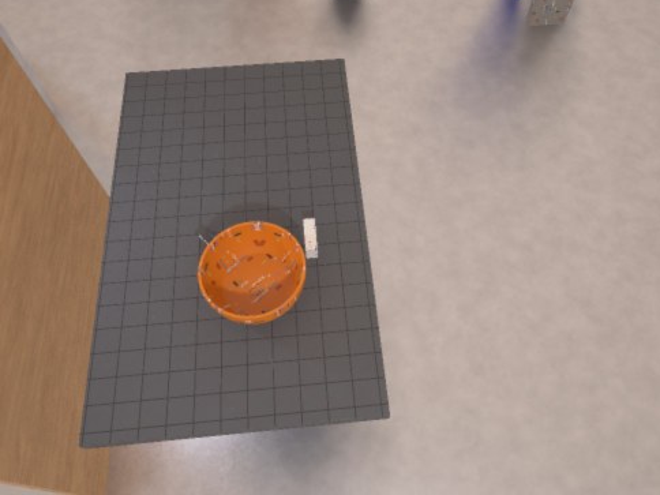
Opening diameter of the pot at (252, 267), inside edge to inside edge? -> approximately 17.4 cm
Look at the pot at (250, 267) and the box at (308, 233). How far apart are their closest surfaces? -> approximately 1.7 cm
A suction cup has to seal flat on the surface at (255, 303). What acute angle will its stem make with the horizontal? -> approximately 90 deg
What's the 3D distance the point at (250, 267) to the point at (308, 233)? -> approximately 12.5 cm
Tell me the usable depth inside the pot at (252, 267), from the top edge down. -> approximately 7.1 cm
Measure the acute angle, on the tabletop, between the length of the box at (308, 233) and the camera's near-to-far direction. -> approximately 2 deg
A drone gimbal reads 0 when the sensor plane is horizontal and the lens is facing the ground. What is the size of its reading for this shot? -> approximately 27 deg
